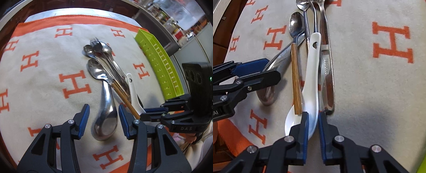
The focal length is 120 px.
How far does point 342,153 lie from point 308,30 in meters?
0.15

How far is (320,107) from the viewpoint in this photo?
128 millimetres

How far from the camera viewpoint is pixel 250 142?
176 millimetres

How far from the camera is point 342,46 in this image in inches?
5.14

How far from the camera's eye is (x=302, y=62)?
0.15 m

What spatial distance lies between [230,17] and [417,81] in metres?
0.51

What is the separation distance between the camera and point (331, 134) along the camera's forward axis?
90 millimetres

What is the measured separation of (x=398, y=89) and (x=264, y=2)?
1.081 ft

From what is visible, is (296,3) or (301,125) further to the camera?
(296,3)

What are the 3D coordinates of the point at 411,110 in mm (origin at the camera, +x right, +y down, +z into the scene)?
(90, 24, 92)

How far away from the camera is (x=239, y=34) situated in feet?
0.83

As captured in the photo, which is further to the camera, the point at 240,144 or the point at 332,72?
the point at 240,144

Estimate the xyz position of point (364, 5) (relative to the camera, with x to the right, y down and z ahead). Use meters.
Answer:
(0.060, -0.105, 0.124)

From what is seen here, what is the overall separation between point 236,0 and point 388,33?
478mm

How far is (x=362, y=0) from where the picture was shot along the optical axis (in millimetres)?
125

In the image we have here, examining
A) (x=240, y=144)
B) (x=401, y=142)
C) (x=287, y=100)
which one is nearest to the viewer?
(x=401, y=142)

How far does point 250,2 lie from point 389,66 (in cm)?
39.3

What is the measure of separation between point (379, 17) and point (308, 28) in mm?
95

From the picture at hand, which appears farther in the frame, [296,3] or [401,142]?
[296,3]

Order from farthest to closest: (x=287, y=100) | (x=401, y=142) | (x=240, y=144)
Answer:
(x=240, y=144) → (x=287, y=100) → (x=401, y=142)

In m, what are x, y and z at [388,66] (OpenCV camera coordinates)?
(0.070, -0.020, 0.107)

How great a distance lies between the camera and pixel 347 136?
0.378ft

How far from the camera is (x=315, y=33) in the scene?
0.12 metres
